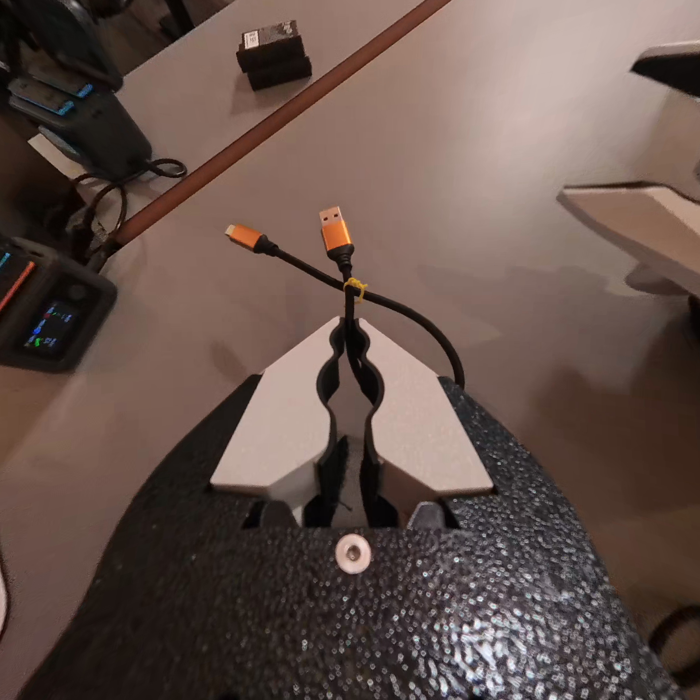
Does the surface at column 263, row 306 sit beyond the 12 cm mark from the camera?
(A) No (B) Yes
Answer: B
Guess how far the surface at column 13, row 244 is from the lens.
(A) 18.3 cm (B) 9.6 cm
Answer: A
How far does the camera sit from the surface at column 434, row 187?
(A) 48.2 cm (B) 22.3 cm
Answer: B
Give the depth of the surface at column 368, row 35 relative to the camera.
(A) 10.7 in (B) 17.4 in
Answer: A
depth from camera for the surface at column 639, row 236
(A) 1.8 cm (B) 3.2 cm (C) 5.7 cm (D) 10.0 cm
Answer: D
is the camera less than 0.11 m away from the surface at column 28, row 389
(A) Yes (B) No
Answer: B
